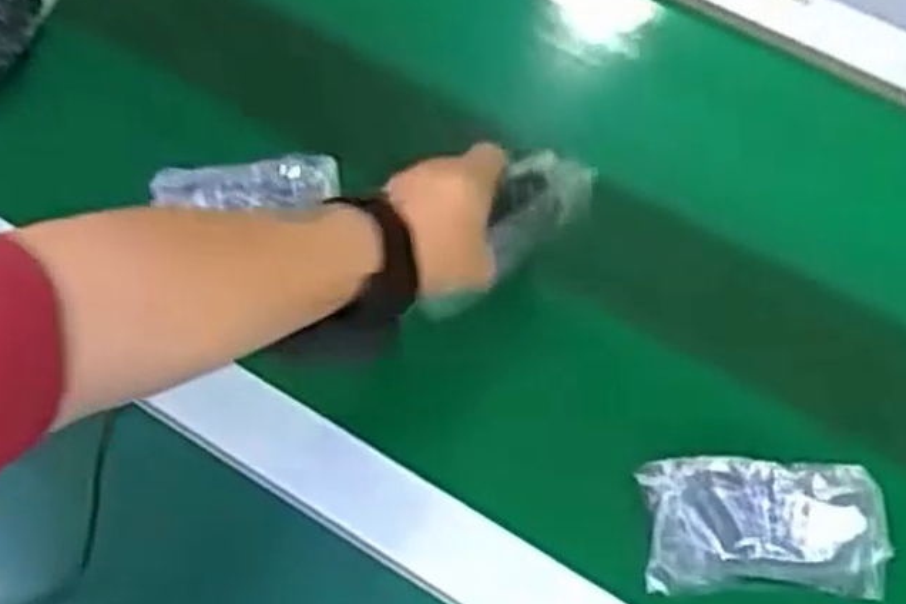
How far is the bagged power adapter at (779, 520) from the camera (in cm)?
60.6
